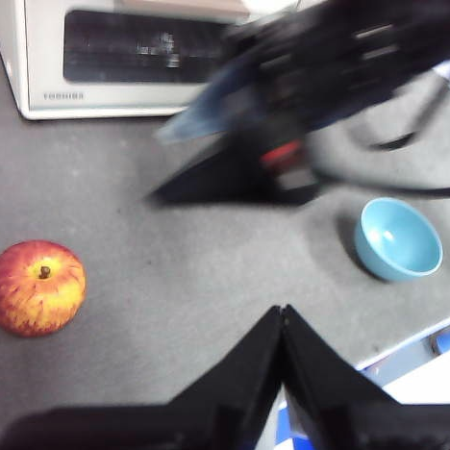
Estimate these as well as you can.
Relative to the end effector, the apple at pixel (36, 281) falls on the left.
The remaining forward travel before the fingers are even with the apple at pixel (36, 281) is 20.1 centimetres.
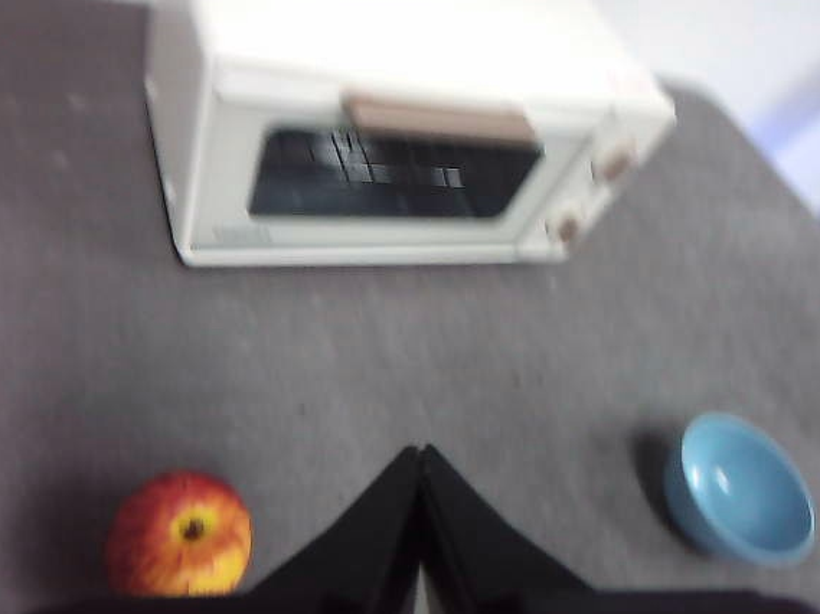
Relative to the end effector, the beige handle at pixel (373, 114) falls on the left.
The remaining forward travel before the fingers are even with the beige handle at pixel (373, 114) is 30.9 centimetres.
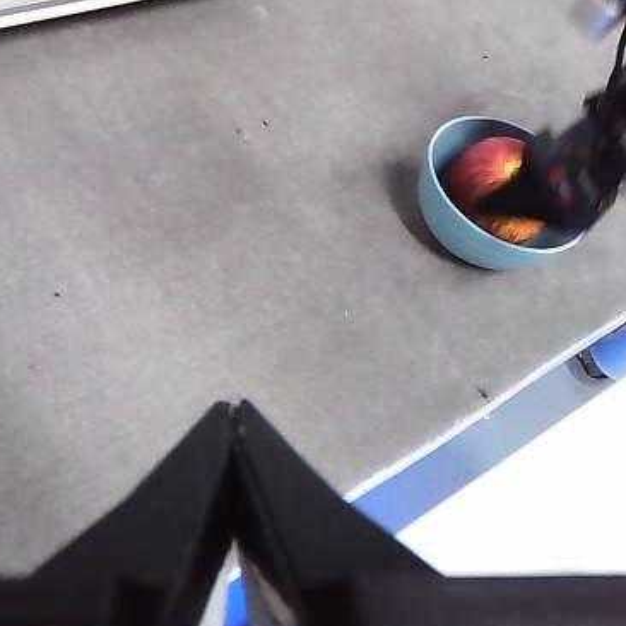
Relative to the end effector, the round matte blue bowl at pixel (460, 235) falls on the right.
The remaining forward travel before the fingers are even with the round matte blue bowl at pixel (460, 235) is 40.1 centimetres.
